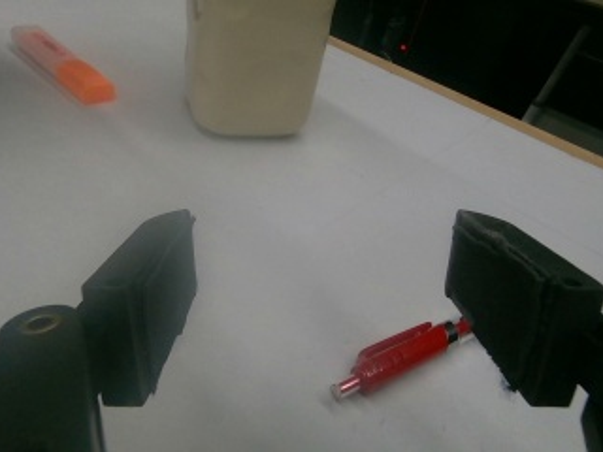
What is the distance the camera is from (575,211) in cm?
29.9

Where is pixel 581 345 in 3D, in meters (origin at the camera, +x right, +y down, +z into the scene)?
(0.047, 0.020, 0.070)

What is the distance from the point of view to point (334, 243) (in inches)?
8.55

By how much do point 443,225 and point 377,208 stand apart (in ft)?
0.14

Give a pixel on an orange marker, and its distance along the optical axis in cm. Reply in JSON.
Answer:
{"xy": [65, 64], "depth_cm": 28.4}

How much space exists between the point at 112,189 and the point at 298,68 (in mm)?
132

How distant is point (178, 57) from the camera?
370 millimetres

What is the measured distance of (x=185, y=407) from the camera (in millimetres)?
136

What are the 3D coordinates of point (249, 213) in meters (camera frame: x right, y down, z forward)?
(-0.028, -0.007, 0.222)

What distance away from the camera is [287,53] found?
0.24m

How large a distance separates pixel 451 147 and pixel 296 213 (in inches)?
6.96

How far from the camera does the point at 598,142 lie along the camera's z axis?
1.42m

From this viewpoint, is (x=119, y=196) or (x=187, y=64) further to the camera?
(x=187, y=64)

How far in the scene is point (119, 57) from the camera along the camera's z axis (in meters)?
0.35

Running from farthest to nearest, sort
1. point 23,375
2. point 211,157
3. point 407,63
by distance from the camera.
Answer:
point 407,63, point 211,157, point 23,375

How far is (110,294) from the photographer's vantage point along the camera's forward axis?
66mm

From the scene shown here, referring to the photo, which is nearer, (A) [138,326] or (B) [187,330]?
(A) [138,326]

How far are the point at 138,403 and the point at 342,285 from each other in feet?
0.43
